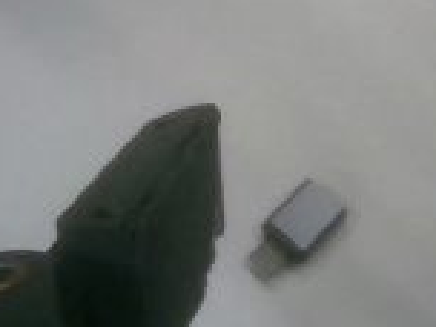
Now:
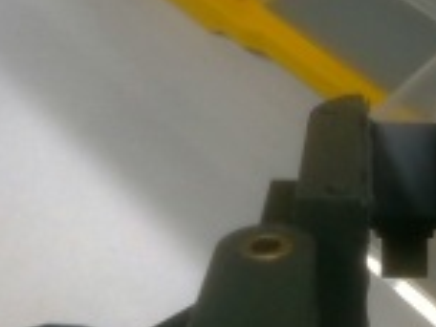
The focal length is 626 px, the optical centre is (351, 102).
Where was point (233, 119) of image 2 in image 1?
out of view
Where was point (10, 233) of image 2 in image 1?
out of view
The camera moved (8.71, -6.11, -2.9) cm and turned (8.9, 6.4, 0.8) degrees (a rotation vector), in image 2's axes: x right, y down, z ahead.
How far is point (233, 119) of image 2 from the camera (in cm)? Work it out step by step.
Same point in image 1: out of view, so can't triangulate
Depth by eye ≈ 28.6 cm
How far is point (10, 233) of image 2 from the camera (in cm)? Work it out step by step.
Same point in image 1: out of view, so can't triangulate
Depth by eye ≈ 24.1 cm
